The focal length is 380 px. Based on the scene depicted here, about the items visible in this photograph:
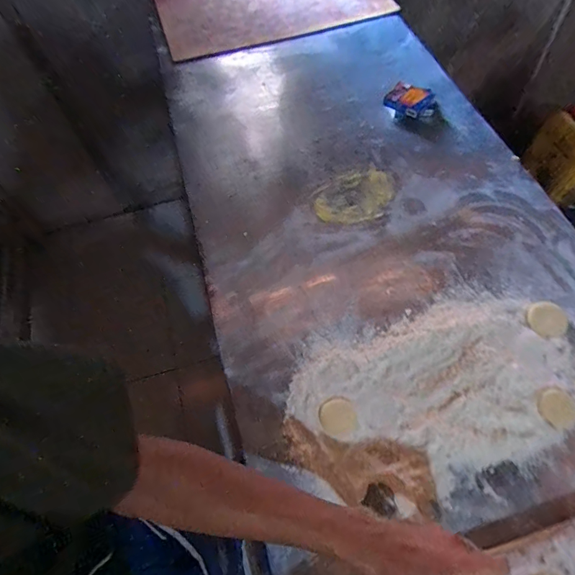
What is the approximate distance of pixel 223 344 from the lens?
59.0 centimetres

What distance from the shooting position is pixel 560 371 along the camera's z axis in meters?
0.552

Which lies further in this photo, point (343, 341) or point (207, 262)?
point (207, 262)

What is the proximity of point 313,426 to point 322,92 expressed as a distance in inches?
28.05

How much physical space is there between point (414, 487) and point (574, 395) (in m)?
0.268

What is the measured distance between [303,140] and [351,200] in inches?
6.95

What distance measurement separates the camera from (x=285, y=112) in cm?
84.5

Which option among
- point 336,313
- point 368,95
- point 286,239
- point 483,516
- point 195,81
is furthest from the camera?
point 195,81

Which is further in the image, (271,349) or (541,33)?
(541,33)

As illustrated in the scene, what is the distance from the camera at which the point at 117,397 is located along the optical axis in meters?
0.355

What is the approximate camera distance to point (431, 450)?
49.7 cm

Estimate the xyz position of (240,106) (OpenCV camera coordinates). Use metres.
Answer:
(-0.105, -0.406, 0.855)

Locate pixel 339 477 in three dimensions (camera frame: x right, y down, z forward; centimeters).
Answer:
(6.7, 24.5, 49.0)

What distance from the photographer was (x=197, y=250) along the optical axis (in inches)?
25.96

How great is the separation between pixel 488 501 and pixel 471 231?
0.421 meters

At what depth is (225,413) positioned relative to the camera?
1.761 ft

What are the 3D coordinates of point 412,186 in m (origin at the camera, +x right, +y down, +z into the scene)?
(0.239, -0.193, 0.729)

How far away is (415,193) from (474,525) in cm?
53.0

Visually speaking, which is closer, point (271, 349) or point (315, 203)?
point (271, 349)

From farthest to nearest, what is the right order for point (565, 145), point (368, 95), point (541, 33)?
point (541, 33), point (565, 145), point (368, 95)

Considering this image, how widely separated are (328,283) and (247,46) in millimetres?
768

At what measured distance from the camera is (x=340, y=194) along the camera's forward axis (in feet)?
2.347

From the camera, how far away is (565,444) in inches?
19.74
